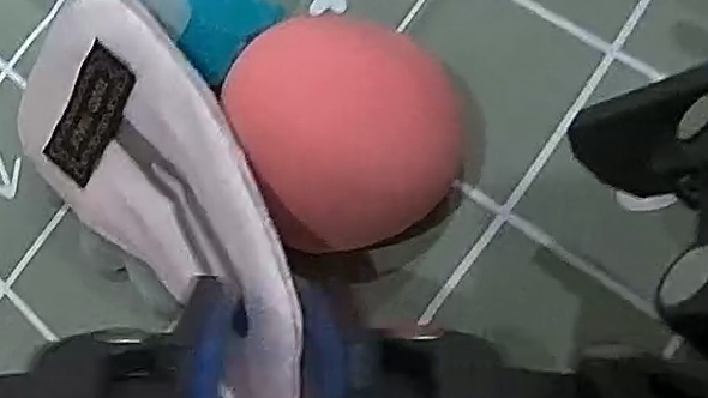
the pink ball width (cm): 4.5
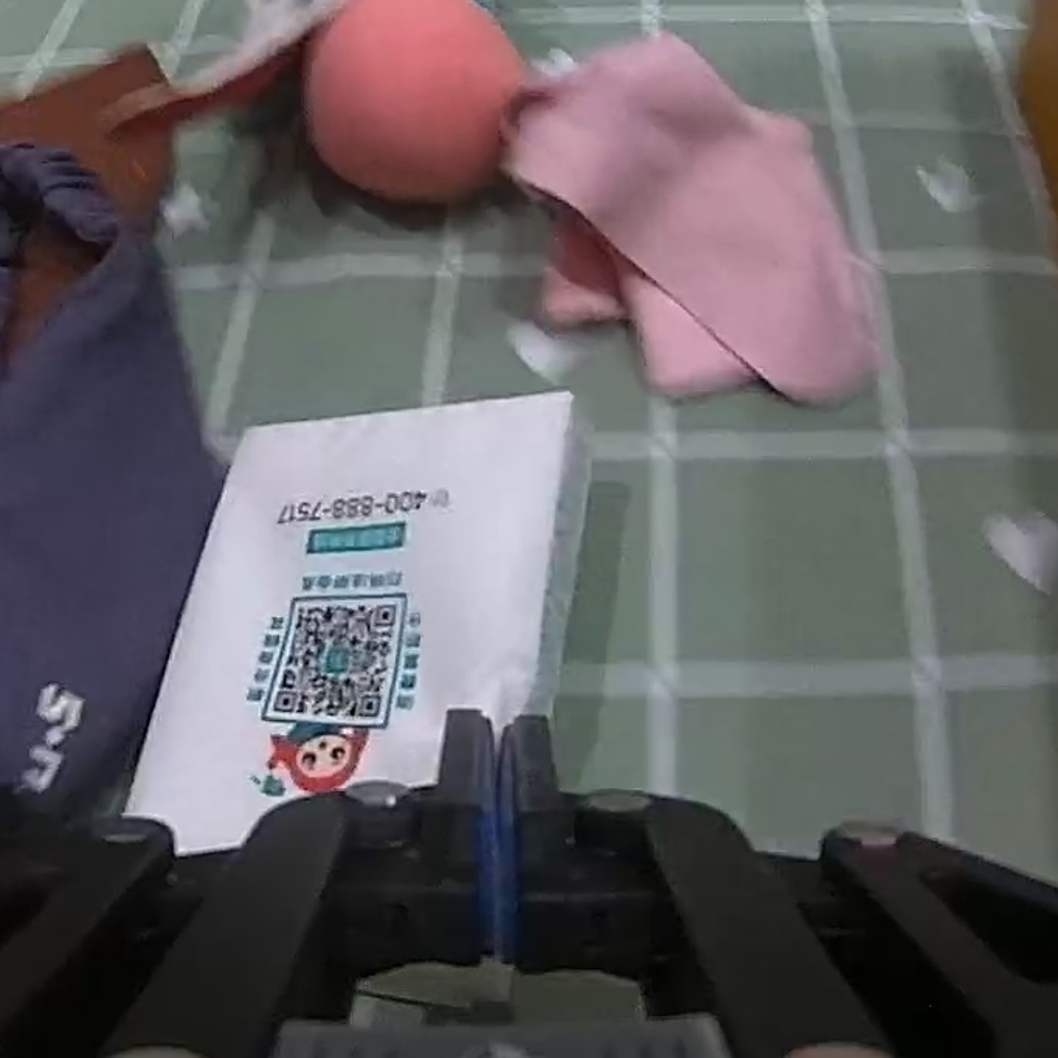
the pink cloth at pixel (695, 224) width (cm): 6.2
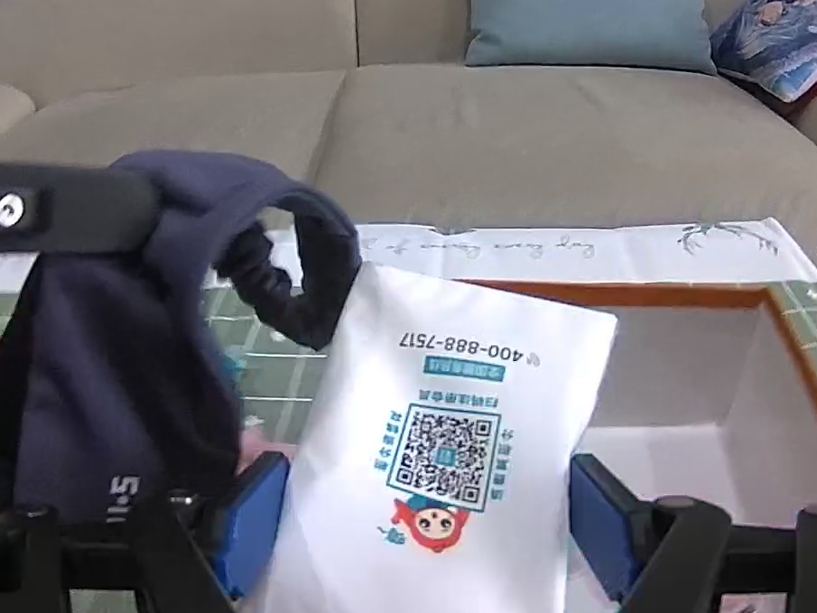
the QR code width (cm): 1.9
